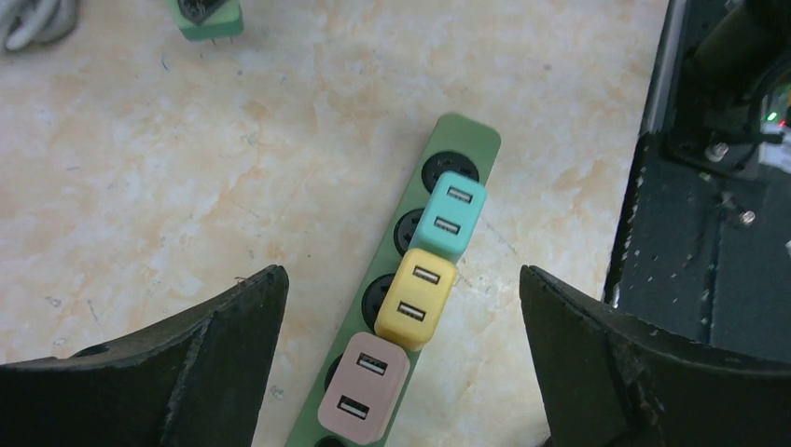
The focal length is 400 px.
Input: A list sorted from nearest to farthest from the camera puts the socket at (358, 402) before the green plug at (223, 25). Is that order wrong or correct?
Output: Correct
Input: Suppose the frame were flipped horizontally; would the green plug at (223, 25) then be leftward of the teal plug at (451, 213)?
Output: No
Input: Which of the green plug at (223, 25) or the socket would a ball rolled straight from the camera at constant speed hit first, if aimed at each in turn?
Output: The socket
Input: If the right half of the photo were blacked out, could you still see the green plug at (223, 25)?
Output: Yes
